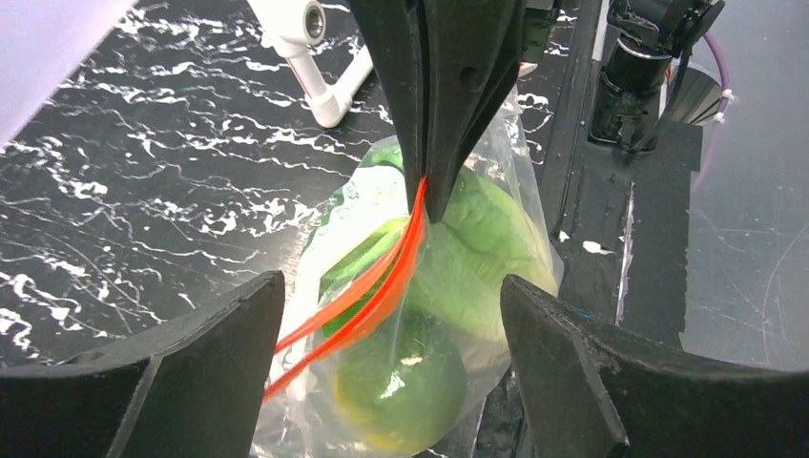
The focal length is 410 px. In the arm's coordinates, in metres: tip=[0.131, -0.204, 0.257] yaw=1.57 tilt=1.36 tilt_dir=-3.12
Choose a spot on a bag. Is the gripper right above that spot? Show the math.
Bag: pixel (383, 390)
Where the gripper would land: (394, 295)
Gap right in the picture ≈ -0.010 m
Gap up in the picture ≈ -0.030 m
Picture right, in the arm's axes = (cos(yaw), sin(yaw)) = (cos(1.57), sin(1.57)) = (0.001, 1.000)
Picture up, in the arm's axes = (-sin(yaw), cos(yaw)) = (-1.000, 0.001)
Move = gap right × picture right + gap up × picture up = -0.010 × (0.001, 1.000) + (-0.030) × (-1.000, 0.001) = (0.030, -0.010) m
Target = tip + move = (0.131, -0.204) + (0.030, -0.010) = (0.161, -0.214) m
Length of the move = √(0.030² + (-0.010)²) = 0.032 m
Lined up (within 0.02 m)? 0.032 ≥ 0.02, so no
